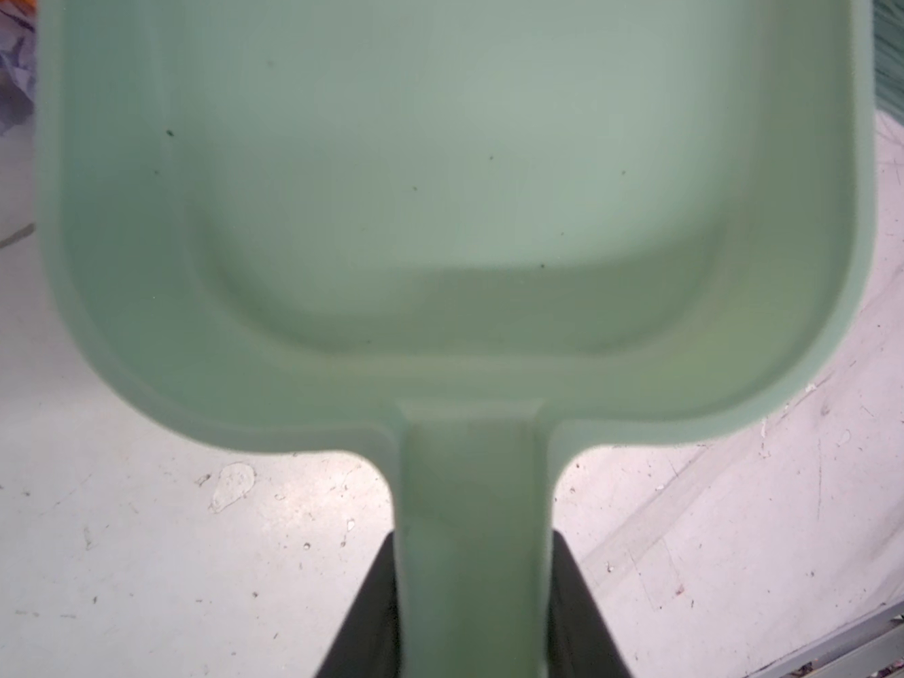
> How much left-right adjustment before the fingers are lined up with the mint-green plastic dustpan at pixel (x=458, y=158)? In centimetres, please. Use signs: + is right.
-0.3
> Would a 3.1 cm advance of the TCP along its approach vector fall short of the mint-green plastic dustpan at pixel (x=458, y=158)?
Yes.
> Based on the wrist camera, what up or down move of the end effector aligns it with the mint-green plastic dustpan at pixel (x=458, y=158)? In centimetres, please. Positive means down.
-6.8
